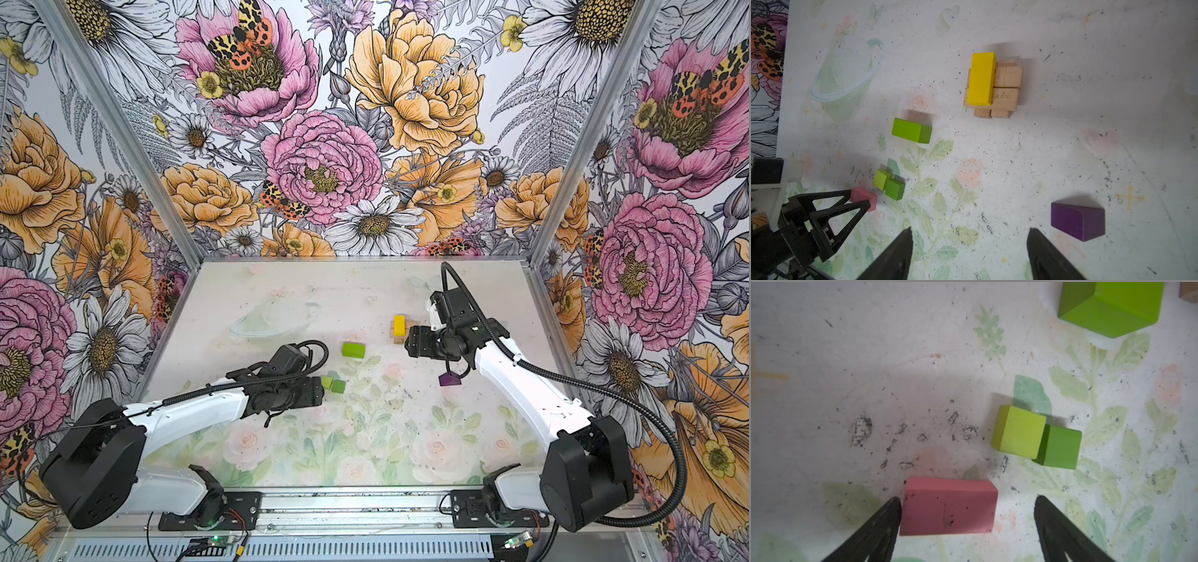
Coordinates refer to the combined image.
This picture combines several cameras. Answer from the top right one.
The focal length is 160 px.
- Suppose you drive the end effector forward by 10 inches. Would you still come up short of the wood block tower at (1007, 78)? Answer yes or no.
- No
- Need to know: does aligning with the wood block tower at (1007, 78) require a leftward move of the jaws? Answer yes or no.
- No
